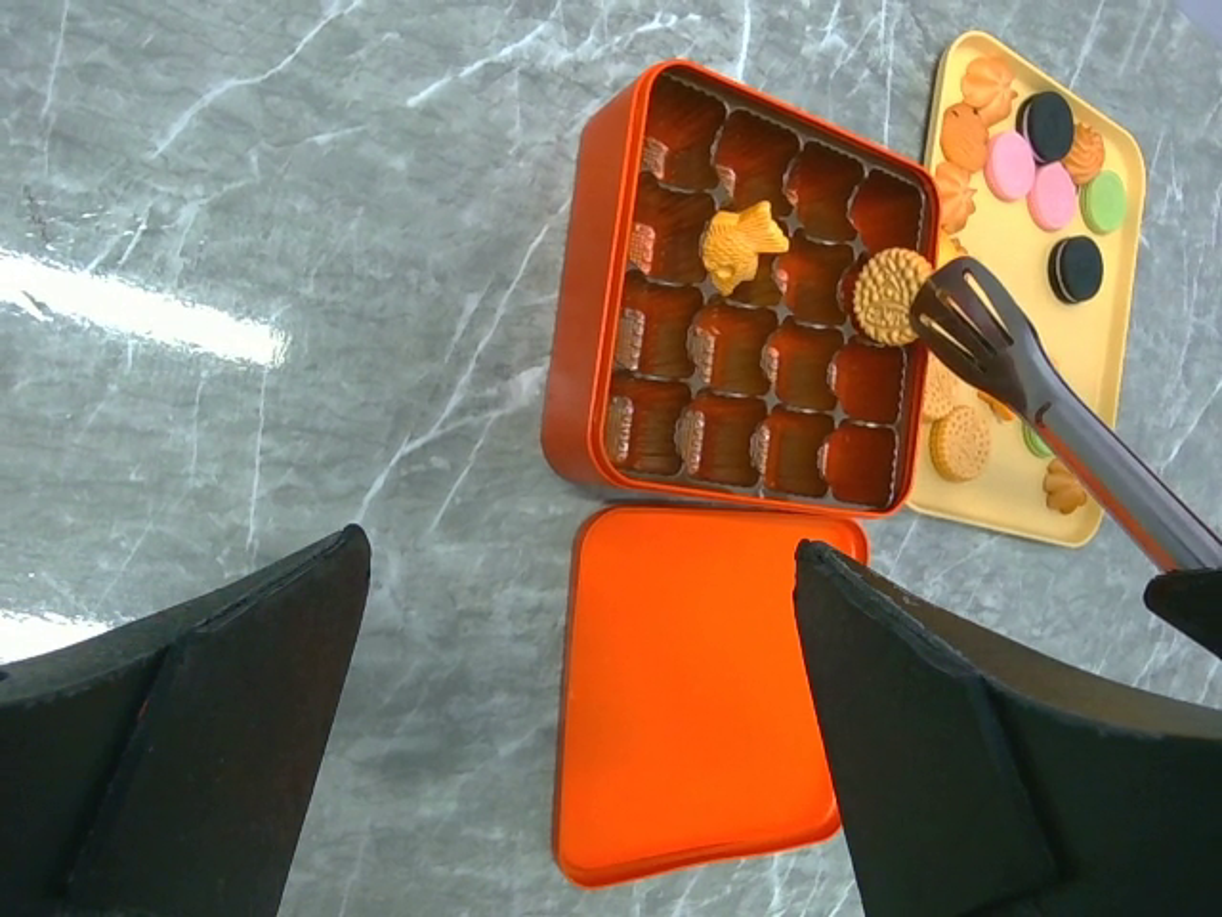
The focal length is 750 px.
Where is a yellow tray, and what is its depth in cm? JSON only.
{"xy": [1083, 335], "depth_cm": 53.5}
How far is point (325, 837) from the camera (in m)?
0.312
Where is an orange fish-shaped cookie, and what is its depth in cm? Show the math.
Location: (736, 239)
Edges: (703, 263), (779, 227)
Span in pixels = √((779 − 703)² + (263 − 227)²) = 84 px
Physical span ≈ 3.8 cm
Distance from the camera = focal length × physical span ÷ span in pixels = 750 × 3.8 ÷ 84 = 33.9 cm
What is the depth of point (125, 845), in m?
0.076
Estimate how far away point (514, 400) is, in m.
0.345
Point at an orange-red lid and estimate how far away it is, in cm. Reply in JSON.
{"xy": [694, 763], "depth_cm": 39.2}
